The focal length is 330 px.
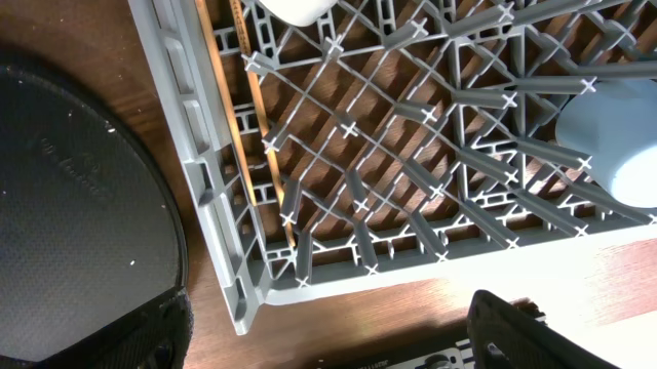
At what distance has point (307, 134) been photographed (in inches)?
12.35

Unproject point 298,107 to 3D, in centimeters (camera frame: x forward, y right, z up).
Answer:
(28.2, -2.3, 6.5)

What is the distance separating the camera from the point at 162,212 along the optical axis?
33.0cm

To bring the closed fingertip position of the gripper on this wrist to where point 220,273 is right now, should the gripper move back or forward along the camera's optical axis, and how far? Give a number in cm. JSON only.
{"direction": "forward", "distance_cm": 14.6}

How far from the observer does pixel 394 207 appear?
0.33 meters

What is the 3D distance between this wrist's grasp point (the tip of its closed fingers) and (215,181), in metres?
0.18

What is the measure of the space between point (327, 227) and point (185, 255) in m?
0.15

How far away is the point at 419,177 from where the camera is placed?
0.860 feet

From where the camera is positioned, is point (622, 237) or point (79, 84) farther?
point (622, 237)

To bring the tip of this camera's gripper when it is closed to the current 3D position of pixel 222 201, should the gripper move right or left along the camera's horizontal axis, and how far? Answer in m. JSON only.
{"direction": "left", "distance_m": 0.079}

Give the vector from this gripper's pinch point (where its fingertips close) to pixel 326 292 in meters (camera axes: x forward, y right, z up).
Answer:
(0.235, 0.002, -0.073)

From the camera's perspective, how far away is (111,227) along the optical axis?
1.095 ft

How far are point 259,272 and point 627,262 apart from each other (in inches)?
15.74

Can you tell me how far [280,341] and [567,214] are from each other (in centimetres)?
31.9

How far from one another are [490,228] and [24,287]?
471 mm

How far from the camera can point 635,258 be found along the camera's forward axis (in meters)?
0.36

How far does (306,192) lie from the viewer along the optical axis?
31.3cm

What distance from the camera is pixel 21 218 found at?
0.33 metres

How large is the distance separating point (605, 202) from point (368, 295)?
0.780ft

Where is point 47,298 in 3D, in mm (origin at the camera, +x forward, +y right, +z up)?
(356, -300, -124)

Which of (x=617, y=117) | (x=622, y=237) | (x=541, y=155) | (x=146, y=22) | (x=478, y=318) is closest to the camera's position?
(x=478, y=318)

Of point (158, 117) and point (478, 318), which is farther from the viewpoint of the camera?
point (158, 117)

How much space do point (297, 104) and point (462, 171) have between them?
0.16 m

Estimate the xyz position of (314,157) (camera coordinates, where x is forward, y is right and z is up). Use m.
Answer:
(0.318, -0.010, 0.025)

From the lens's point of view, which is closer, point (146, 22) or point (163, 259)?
point (146, 22)

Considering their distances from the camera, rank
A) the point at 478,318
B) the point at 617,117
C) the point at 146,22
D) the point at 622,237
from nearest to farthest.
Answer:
the point at 478,318 < the point at 146,22 < the point at 617,117 < the point at 622,237

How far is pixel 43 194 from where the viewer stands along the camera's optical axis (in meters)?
0.32
